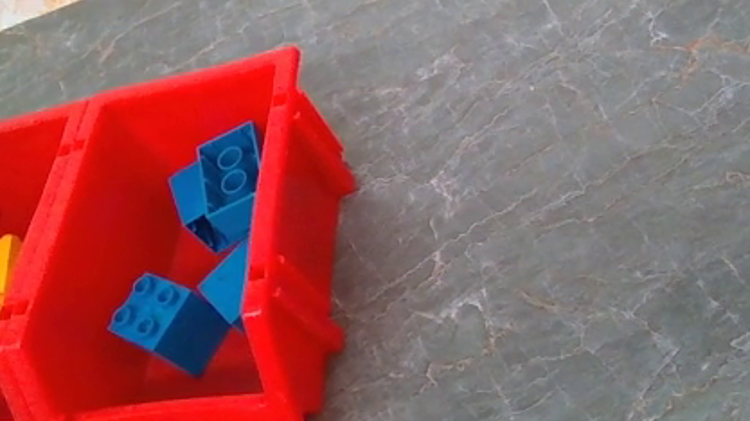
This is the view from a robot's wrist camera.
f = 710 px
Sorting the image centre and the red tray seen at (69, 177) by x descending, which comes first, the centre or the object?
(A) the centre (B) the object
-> A
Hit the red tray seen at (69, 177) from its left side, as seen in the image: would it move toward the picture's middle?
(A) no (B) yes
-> B
